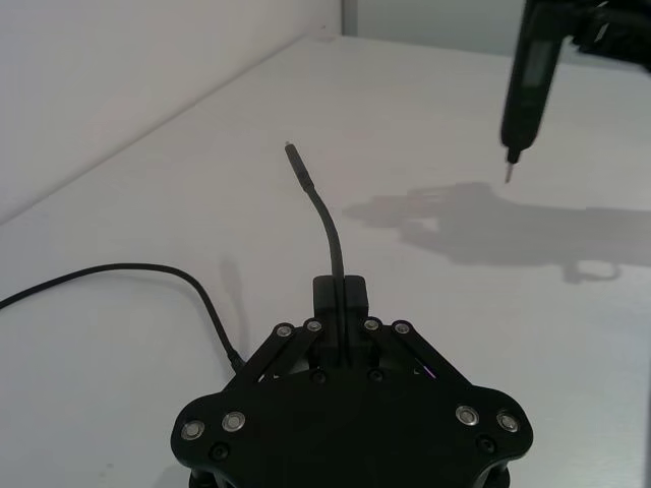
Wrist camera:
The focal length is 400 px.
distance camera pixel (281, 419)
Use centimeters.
~9.9 cm

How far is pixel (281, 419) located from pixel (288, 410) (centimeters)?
~0.3 cm

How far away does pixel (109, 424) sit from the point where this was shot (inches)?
~9.1 in

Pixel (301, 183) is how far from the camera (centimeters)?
~38.2 cm

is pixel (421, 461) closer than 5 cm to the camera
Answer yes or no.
no

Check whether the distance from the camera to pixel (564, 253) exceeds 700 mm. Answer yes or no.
no

